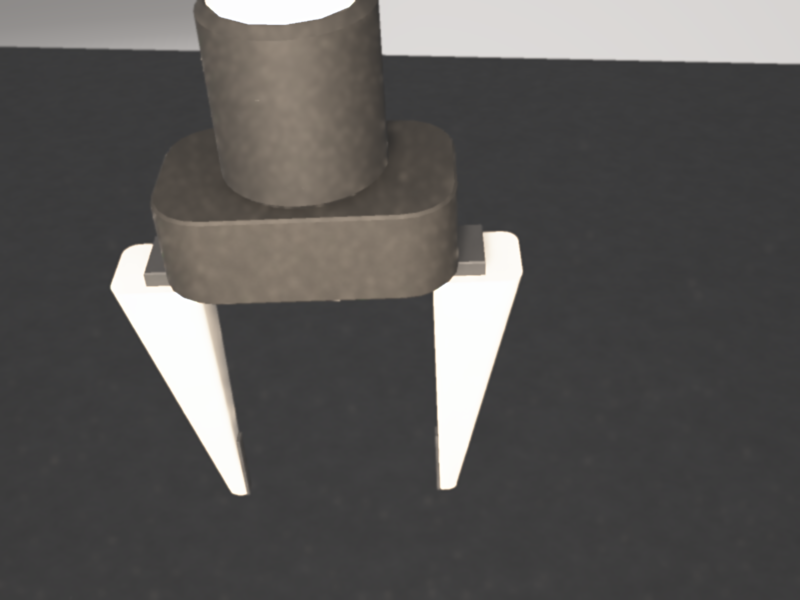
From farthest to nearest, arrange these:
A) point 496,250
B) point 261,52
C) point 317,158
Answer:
point 496,250
point 317,158
point 261,52

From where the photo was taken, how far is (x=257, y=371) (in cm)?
241.4

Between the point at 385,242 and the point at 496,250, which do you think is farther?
the point at 496,250

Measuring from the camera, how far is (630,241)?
2.969 metres

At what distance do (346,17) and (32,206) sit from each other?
3.114 m

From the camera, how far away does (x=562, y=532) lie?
1.942 meters

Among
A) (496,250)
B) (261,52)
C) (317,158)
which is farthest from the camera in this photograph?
(496,250)

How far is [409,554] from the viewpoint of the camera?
6.220ft

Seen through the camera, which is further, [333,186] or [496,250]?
[496,250]

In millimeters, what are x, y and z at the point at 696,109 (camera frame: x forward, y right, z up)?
(3903, 1078, 693)

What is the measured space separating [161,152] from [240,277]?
336.3cm

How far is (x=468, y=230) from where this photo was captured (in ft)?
1.213

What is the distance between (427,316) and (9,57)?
2789 mm

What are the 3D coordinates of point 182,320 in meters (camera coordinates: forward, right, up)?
(0.369, -0.075, -0.007)

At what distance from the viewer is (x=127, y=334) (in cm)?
255.9

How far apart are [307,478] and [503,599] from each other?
47.8 centimetres

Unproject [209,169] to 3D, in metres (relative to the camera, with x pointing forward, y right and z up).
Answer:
(0.348, -0.062, 0.042)

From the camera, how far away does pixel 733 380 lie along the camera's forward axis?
2.366 m

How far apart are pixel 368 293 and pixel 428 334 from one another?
7.251ft

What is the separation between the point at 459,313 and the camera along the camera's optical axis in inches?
14.43

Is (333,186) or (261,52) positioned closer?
(261,52)

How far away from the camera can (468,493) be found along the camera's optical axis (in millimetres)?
2039

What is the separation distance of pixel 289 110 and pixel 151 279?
9.1 cm
